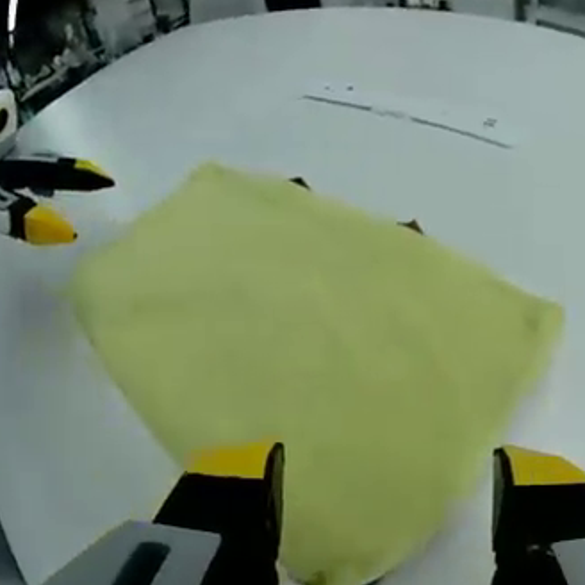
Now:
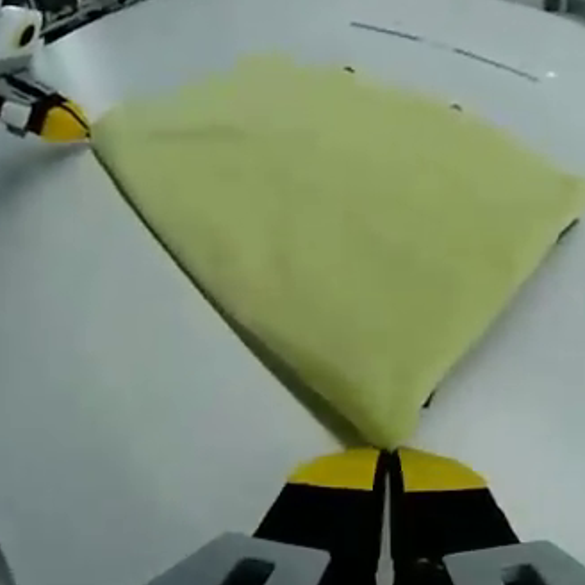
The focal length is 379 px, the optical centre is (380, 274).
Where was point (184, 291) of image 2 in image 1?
hidden
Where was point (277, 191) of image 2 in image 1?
[229, 398]
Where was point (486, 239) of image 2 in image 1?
[426, 446]
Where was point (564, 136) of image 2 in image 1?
[533, 240]
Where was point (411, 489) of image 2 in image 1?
on the gripper
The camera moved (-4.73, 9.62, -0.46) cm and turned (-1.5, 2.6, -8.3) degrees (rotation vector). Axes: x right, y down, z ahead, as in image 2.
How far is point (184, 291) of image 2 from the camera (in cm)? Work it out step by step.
Same point in image 1: hidden, so can't triangulate
Estimated depth ≈ 16.0 cm
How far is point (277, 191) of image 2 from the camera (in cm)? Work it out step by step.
Same point in image 1: (229, 398)
Lens distortion: too large to triangulate
Estimated depth ≈ 19.6 cm
